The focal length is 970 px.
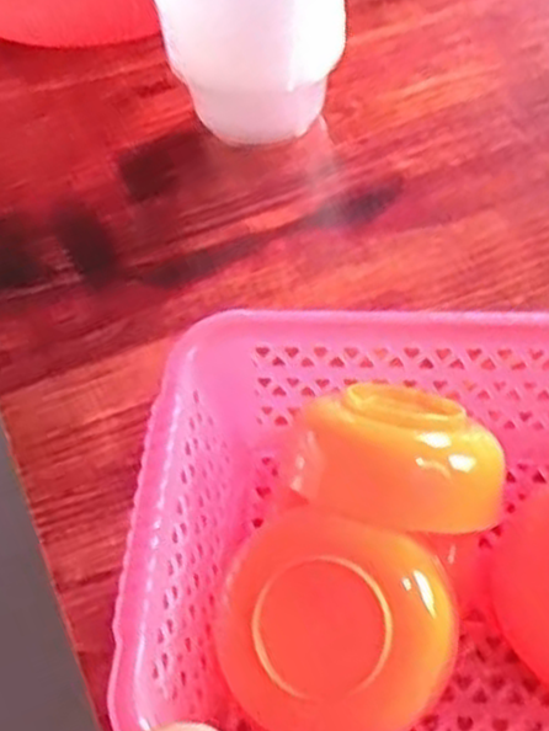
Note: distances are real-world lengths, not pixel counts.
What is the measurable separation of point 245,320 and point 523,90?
1.135ft

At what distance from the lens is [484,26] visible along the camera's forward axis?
0.741 metres

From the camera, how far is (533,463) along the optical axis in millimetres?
498

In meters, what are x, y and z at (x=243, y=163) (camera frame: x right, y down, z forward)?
(-0.022, -0.139, 0.661)

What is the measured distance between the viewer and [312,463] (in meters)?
0.444

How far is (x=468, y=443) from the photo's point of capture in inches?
16.92

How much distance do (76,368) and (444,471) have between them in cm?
24.5

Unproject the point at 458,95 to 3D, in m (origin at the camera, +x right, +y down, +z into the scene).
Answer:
(0.134, -0.196, 0.697)

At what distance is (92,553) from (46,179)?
11.47 inches

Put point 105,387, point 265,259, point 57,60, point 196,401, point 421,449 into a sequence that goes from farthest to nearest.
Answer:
point 57,60
point 265,259
point 105,387
point 196,401
point 421,449

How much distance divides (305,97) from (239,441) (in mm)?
258

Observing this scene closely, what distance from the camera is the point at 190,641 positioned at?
42.1 centimetres

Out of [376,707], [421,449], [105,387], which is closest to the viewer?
[376,707]

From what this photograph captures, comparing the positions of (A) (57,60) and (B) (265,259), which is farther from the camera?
(A) (57,60)

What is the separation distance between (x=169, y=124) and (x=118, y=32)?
0.319 feet

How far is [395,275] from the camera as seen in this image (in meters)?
0.586

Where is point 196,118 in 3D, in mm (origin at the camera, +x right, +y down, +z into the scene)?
(-57, -179, 694)

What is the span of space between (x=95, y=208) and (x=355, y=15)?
0.897 feet

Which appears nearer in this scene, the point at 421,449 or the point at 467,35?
the point at 421,449

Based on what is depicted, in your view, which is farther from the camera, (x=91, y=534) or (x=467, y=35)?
(x=467, y=35)

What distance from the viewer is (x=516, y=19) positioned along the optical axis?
0.745 m

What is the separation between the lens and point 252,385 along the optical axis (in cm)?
49.4

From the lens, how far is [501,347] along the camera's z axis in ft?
1.532
